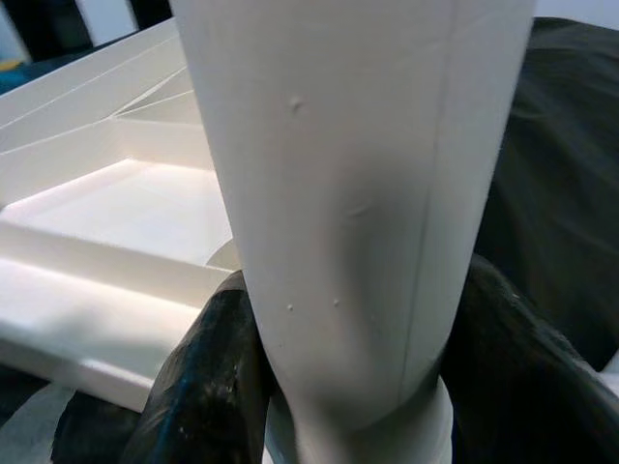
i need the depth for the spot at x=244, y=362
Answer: 0.060 metres from the camera.
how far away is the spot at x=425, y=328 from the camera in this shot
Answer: 0.059 metres from the camera.
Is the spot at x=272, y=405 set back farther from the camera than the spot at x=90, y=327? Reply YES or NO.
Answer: NO
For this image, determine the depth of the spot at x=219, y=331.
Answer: Looks like 0.063 metres.
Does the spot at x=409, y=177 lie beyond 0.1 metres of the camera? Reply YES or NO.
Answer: NO
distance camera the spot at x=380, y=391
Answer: It's about 0.063 metres away.
